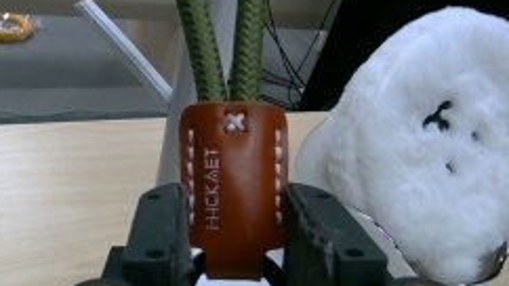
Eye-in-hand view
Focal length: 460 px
Prompt: If a depth image from this camera shows near things brighter, would the tan leather tag @ <232, 131> appear brighter than the fluffy white plush? Format: JSON
Response: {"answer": "yes"}

Prompt: Is a rightward move in the image the correct choice for getting from the fluffy white plush to the tan leather tag @ <232, 131>? Format: JSON
Response: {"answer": "no"}

Prompt: To centre the fluffy white plush in a zoomed-in view, which direction should the view window pan, left or right? Format: JSON
Response: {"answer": "right"}

Prompt: Is it correct to say that the tan leather tag @ <232, 131> sits farther from the camera than the fluffy white plush? Format: JSON
Response: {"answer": "no"}

Prompt: Held at the same distance in front of a wrist camera, which would block more of the view, the tan leather tag @ <232, 131> or the fluffy white plush? Format: JSON
Response: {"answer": "the fluffy white plush"}

Prompt: Along a one-metre shelf, which could you line up fewer of, end to end: the tan leather tag @ <232, 131> or the fluffy white plush? Format: JSON
Response: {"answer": "the fluffy white plush"}

